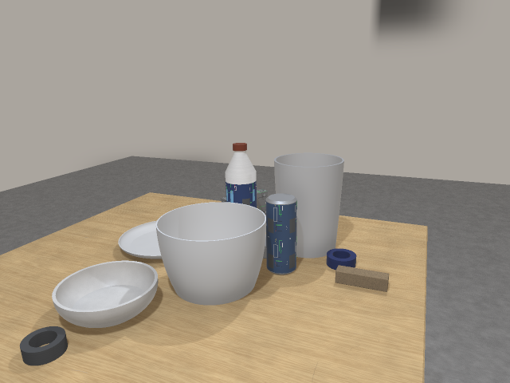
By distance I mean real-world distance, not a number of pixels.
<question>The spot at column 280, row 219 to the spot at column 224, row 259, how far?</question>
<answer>13.3 cm</answer>
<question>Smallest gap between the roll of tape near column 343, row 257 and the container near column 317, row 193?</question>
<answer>1.3 cm</answer>
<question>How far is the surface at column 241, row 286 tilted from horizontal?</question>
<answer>75°</answer>
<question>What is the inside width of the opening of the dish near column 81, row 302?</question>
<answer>13.6 cm</answer>
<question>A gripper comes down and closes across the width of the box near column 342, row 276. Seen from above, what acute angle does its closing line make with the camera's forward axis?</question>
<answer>23°</answer>
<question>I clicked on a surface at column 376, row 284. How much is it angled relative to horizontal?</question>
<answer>90°</answer>
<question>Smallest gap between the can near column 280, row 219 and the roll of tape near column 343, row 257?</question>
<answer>5.7 cm</answer>
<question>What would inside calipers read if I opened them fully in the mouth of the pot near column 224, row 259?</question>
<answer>17.0 cm</answer>
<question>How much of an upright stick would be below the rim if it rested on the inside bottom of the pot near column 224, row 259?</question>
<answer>11.1 cm</answer>
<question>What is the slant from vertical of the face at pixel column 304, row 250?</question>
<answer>4°</answer>
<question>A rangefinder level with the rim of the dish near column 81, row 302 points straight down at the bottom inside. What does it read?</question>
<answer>3.4 cm</answer>
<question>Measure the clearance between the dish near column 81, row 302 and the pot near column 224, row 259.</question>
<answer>1.4 cm</answer>
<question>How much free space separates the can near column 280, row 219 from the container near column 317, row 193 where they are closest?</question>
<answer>2.2 cm</answer>
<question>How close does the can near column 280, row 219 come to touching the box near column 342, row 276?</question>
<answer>7.2 cm</answer>
